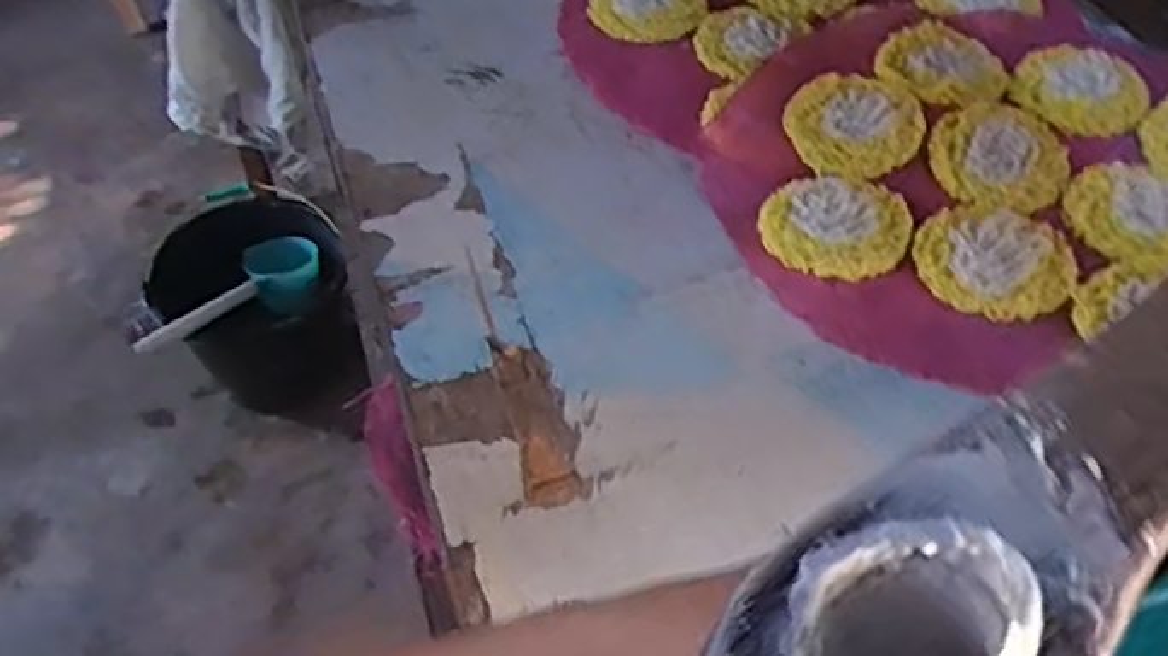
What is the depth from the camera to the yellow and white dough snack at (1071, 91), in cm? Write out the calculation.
Edges: (1009, 90), (1149, 91)
Actual span across the line of sight ≈ 8.7 cm
Span in pixels = sqrt((1149 - 1009)^2 + (91 - 90)^2) = 140 px
Focal length ≈ 1040 px
Depth = focal length * actual span / span in pixels = 1040 * 8.7 / 140 = 64.6 cm
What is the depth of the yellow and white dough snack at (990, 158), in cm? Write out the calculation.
Edges: (928, 160), (1068, 160)
Actual span across the line of sight ≈ 8.1 cm
Span in pixels = 1068 - 928 = 140 px
Depth = focal length * actual span / span in pixels = 1040 * 8.1 / 140 = 60.2 cm
